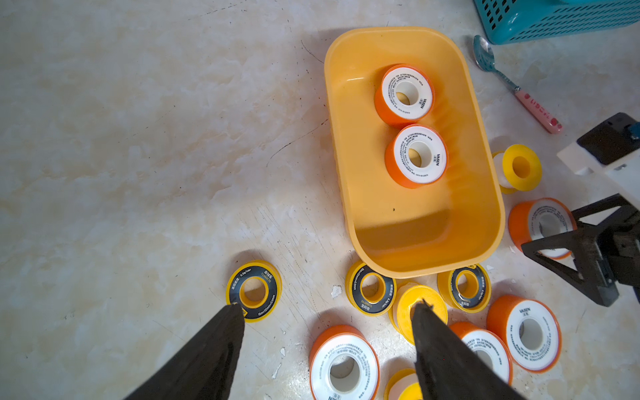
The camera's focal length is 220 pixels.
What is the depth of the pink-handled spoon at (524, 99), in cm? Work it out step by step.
Real size ~ 16.7 cm
Endpoints: (473, 42), (554, 133)
Apparent size = sqrt((554 - 473)**2 + (133 - 42)**2) = 122 px
Depth = focal length * real size / apparent size = 220 * 16.7 / 122 = 30.1 cm
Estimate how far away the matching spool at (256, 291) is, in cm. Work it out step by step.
Real size ~ 5.2 cm
Endpoints: (236, 271), (274, 308)
Apparent size = sqrt((274 - 236)**2 + (308 - 271)**2) = 53 px
Depth = focal length * real size / apparent size = 220 * 5.2 / 53 = 21.6 cm
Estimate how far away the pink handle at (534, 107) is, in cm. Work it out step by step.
Real size ~ 8.0 cm
Endpoints: (517, 90), (559, 132)
Apparent size = sqrt((559 - 517)**2 + (132 - 90)**2) = 59 px
Depth = focal length * real size / apparent size = 220 * 8.0 / 59 = 29.8 cm
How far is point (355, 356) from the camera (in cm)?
21.9
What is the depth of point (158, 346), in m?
0.222
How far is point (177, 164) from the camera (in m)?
0.252
